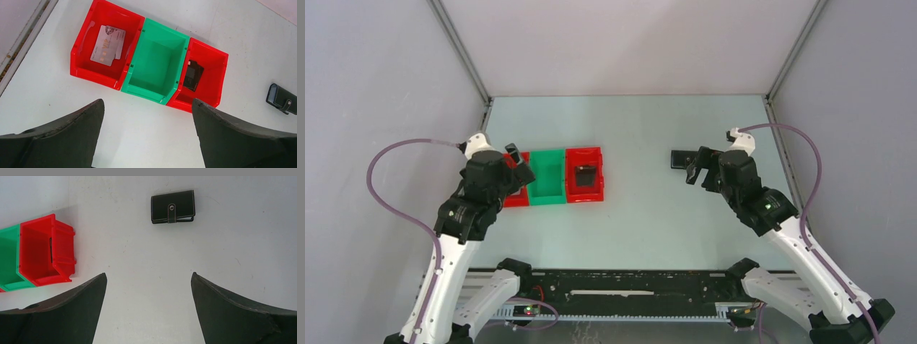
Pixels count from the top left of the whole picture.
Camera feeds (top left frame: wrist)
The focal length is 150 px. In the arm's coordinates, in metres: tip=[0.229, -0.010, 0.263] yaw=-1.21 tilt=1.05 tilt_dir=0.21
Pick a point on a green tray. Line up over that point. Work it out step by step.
Green tray: at (138, 75)
Spot straight below the gripper: (123, 105)
Gap right in the image ≈ 0.038 m
Gap up in the image ≈ 0.083 m
Image right, in the arm's axes = (cos(yaw), sin(yaw)) = (cos(-1.21), sin(-1.21)) = (0.353, -0.936)
Image up, in the arm's axes = (-sin(yaw), cos(yaw)) = (0.936, 0.353)
Move = gap right × image right + gap up × image up = 0.038 × (0.353, -0.936) + 0.083 × (0.936, 0.353) = (0.091, -0.006) m
Target = tip + move = (0.229, -0.010) + (0.091, -0.006) = (0.320, -0.016) m
Distance to move = √(0.091² + (-0.006)²) = 0.091 m
Lined up before the move (within 0.02 m)? 0.091 ≥ 0.02, so no
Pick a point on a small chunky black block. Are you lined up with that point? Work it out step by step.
Small chunky black block: at (193, 75)
Spot straight below the gripper: (123, 105)
Gap right in the image ≈ 0.204 m
Gap up in the image ≈ 0.091 m
Image right, in the arm's axes = (cos(yaw), sin(yaw)) = (cos(-1.21), sin(-1.21)) = (0.353, -0.936)
Image up, in the arm's axes = (-sin(yaw), cos(yaw)) = (0.936, 0.353)
Move = gap right × image right + gap up × image up = 0.204 × (0.353, -0.936) + 0.091 × (0.936, 0.353) = (0.157, -0.159) m
Target = tip + move = (0.229, -0.010) + (0.157, -0.159) = (0.386, -0.169) m
Distance to move = √(0.157² + (-0.159)²) = 0.223 m
Lined up (within 0.02 m)? 0.223 ≥ 0.02, so no
